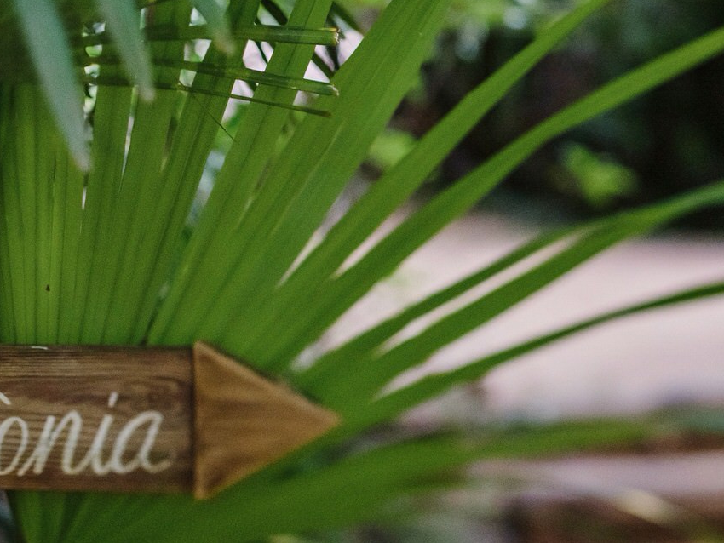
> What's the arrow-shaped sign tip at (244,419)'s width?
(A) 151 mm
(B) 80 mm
B
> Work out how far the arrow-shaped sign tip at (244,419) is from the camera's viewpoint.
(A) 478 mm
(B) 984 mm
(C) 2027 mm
B
